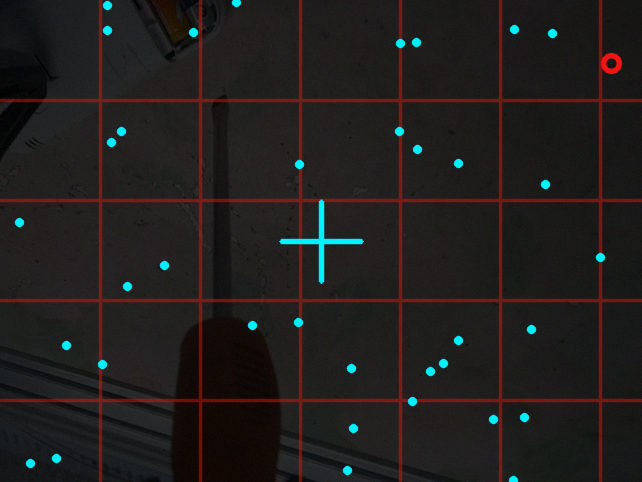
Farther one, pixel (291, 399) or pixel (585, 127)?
Pixel (291, 399) is further.
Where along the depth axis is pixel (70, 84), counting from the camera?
7.7 in.
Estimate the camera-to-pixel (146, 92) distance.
About 8.4 in from the camera.
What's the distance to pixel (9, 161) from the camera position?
It's 9.3 in away.
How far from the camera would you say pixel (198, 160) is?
Depth: 9.1 in.
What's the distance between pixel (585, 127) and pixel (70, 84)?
I'd say 8.5 in.
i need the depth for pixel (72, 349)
It's about 12.5 in away.
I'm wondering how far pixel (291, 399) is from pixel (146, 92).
Approximately 8.0 in.
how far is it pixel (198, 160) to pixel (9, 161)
approx 4.5 in
